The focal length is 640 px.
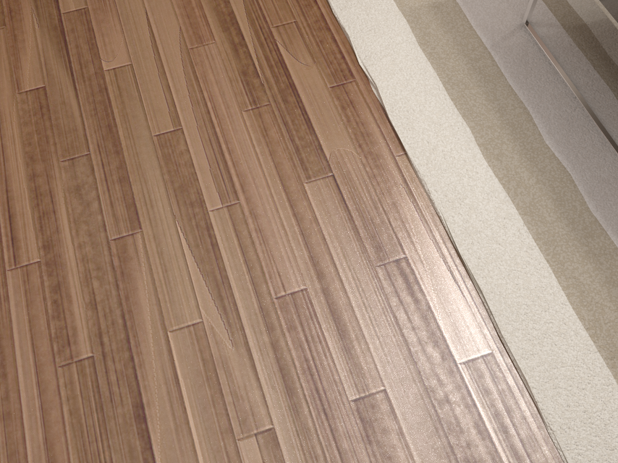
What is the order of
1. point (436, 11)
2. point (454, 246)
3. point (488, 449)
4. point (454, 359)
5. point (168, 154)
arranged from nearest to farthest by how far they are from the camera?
point (488, 449)
point (454, 359)
point (454, 246)
point (168, 154)
point (436, 11)

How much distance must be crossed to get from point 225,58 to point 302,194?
0.53m

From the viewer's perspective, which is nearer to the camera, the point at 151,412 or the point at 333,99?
the point at 151,412

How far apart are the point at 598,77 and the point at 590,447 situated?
1037 mm

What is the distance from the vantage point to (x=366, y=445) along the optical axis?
1.36 metres

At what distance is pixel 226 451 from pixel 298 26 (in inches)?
49.4

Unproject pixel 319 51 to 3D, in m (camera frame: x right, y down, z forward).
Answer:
(0.03, -0.54, 1.91)

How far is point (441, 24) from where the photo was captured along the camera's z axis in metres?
1.94

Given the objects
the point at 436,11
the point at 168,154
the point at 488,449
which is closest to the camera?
the point at 488,449

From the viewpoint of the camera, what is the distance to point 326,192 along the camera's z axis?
1.66 m

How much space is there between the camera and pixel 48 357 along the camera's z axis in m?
1.46

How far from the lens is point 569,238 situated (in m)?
1.58

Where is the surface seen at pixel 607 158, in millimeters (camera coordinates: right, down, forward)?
(783, -193, 1697)

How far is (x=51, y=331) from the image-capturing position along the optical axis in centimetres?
149

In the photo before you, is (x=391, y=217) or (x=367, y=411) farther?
(x=391, y=217)

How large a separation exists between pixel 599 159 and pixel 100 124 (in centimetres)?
135

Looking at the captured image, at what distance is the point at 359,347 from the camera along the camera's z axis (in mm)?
1460

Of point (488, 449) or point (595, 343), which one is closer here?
point (488, 449)

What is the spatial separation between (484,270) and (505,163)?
324 millimetres

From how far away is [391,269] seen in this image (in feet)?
5.10

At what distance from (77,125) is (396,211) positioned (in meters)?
0.92

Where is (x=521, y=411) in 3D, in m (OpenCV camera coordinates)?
(0.46, 0.39, 1.39)

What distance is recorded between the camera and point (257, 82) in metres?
1.85
